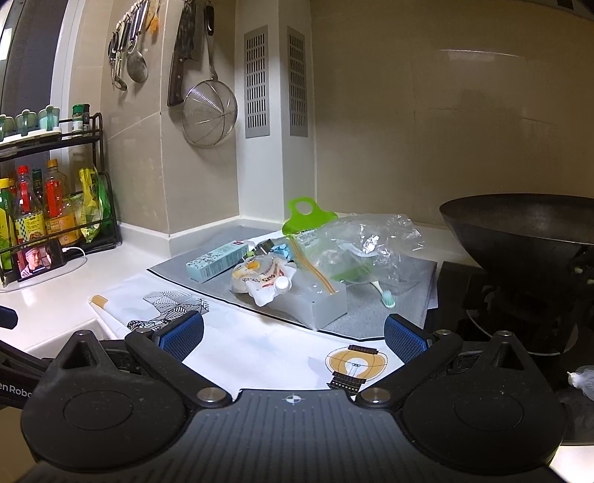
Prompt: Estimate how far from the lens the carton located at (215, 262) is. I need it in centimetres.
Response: 46.7 centimetres

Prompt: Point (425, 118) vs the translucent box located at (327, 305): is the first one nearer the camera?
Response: no

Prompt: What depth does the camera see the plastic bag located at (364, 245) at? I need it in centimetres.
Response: 37.2 centimetres

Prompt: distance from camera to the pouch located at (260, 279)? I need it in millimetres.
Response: 334 millimetres

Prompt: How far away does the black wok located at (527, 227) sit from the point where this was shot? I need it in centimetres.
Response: 37.1 centimetres

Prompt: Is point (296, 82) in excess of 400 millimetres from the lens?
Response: yes

